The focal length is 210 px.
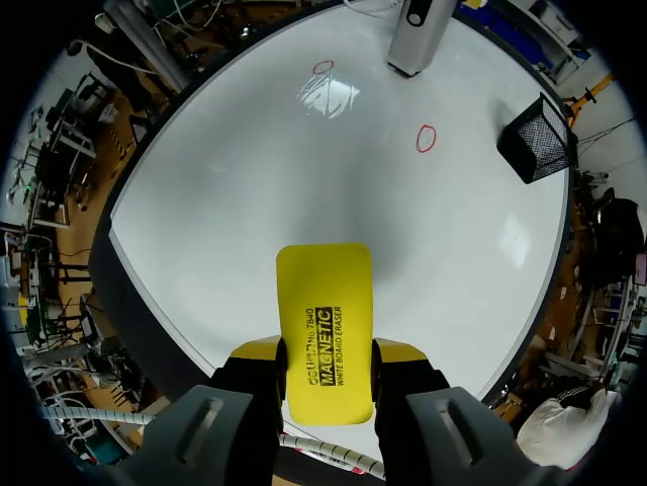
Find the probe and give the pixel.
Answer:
(417, 34)

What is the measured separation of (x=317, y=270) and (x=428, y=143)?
0.645ft

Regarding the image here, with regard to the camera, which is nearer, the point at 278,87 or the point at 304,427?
the point at 304,427

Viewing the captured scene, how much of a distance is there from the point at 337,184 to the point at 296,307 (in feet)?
0.442

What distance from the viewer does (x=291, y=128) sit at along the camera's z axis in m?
0.201

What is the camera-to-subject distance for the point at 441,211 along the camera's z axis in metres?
0.190

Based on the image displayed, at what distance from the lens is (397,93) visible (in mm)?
202

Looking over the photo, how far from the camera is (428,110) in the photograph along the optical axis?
0.653ft

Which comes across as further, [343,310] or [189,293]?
[189,293]

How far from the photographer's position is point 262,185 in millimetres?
197

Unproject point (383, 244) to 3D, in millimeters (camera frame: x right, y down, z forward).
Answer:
(50, -3, 190)

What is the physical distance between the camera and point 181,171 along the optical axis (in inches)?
7.99

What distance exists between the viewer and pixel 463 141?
0.195 metres

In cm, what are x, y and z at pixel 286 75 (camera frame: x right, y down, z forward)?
(-5.5, -22.6, 20.9)

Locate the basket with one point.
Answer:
(536, 142)

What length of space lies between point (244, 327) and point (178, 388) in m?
0.160

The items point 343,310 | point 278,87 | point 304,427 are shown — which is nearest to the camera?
point 343,310

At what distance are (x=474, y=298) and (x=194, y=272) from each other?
0.298 metres

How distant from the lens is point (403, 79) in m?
0.204
